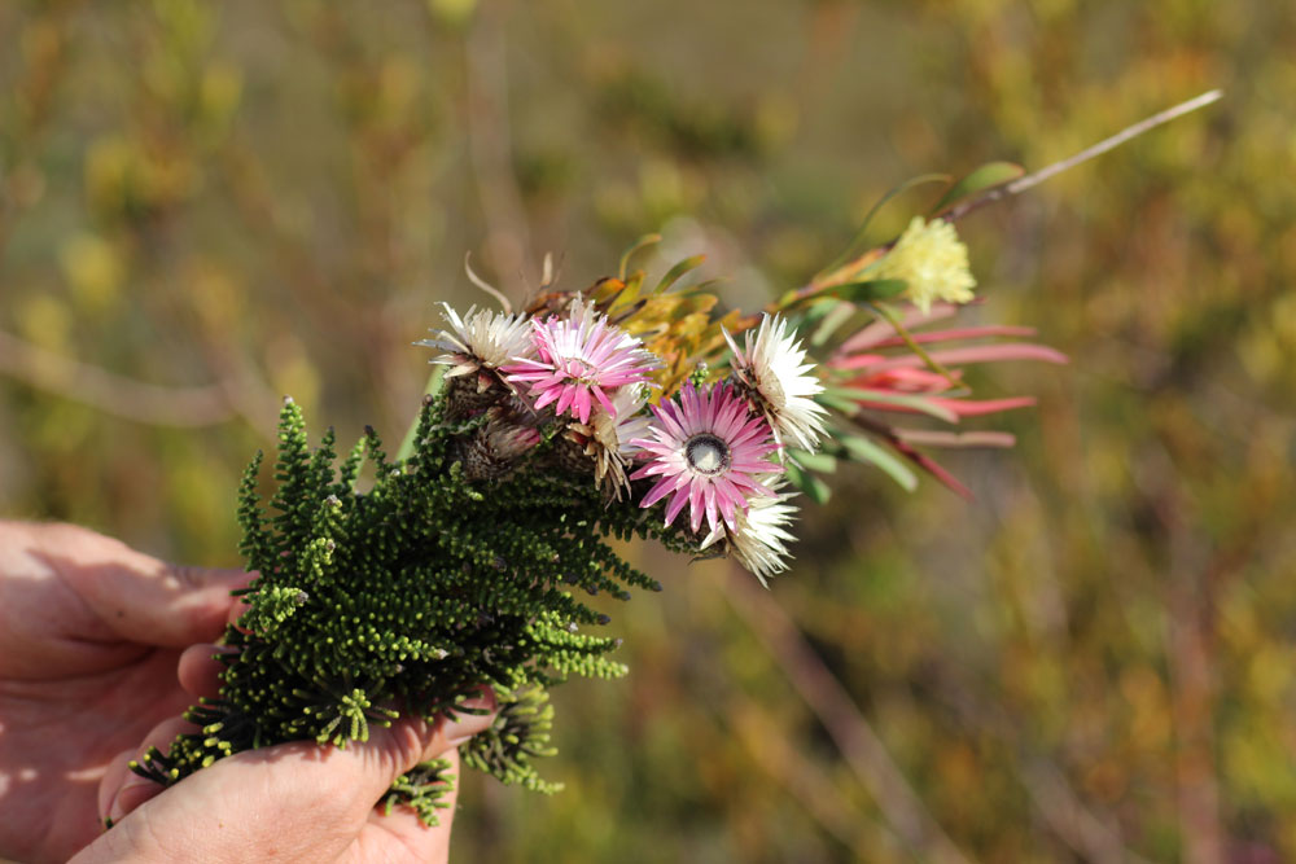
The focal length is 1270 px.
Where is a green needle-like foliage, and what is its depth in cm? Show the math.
Location: (415, 601)
Endpoints: (135, 768), (656, 516)
Size in the image = √((656 − 135)² + (768 − 516)²) = 579 px
Actual size ≈ 16.4 cm
Depth = focal length × actual size ÷ size in the image = 1270 × 16.4 ÷ 579 = 36.0 cm
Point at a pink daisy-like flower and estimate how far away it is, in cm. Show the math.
Location: (581, 362)
Endpoints: (503, 371), (656, 358)
Size in the image = √((656 − 503)² + (371 − 358)²) = 154 px
Actual size ≈ 4.0 cm
Depth = focal length × actual size ÷ size in the image = 1270 × 4.0 ÷ 154 = 33.0 cm
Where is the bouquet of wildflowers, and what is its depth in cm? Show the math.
Location: (579, 483)
Endpoints: (144, 763), (1023, 180)
Size in the image = √((1023 − 144)² + (763 − 180)²) = 1055 px
Actual size ≈ 29.8 cm
Depth = focal length × actual size ÷ size in the image = 1270 × 29.8 ÷ 1055 = 35.9 cm
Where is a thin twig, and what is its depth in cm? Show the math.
Location: (1082, 154)
Endpoints: (945, 216), (1222, 92)
Size in the image = √((1222 − 945)² + (216 − 92)²) = 303 px
Actual size ≈ 8.7 cm
Depth = focal length × actual size ÷ size in the image = 1270 × 8.7 ÷ 303 = 36.5 cm
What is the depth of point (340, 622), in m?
0.35
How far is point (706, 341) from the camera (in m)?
0.38
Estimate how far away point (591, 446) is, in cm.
33.1
